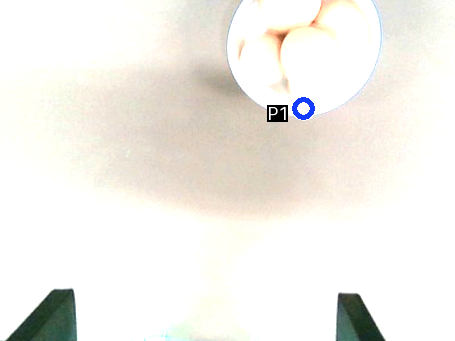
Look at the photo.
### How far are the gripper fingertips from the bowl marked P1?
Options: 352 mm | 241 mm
241 mm

